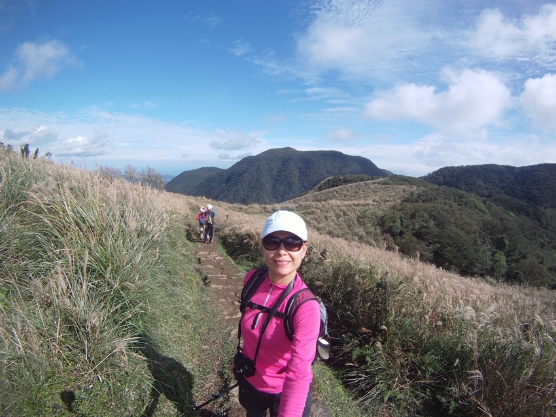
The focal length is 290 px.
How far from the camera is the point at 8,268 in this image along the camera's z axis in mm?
2979

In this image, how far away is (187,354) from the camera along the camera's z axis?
12.3 ft

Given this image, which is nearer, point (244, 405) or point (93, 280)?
point (244, 405)

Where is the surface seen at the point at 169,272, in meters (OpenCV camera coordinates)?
(-2.01, 1.18, 5.39)

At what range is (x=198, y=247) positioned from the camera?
1002 centimetres

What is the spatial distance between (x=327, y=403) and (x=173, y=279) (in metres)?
3.23

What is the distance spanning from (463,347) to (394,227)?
20.6m

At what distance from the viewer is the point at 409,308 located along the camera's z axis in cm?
415

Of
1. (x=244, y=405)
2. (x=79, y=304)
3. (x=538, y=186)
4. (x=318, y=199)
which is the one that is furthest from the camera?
(x=538, y=186)

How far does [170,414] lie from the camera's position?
2.80 metres

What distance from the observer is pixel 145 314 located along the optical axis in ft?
11.3

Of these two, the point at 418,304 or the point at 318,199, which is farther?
the point at 318,199

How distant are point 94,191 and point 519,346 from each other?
574cm

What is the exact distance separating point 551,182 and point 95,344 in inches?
3805

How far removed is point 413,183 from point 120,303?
46.6 metres

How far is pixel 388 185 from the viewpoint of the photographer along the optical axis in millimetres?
43219

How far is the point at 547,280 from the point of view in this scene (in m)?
21.0

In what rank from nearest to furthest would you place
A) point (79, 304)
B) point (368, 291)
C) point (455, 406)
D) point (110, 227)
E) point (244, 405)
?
point (244, 405) → point (79, 304) → point (455, 406) → point (110, 227) → point (368, 291)

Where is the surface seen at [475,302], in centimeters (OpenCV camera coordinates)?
(292, 140, 431)

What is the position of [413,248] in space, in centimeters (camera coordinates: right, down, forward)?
(962, 287, 2080)

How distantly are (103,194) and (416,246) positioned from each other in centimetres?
2102

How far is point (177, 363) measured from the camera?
3420mm

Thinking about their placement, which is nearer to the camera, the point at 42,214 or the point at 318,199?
the point at 42,214
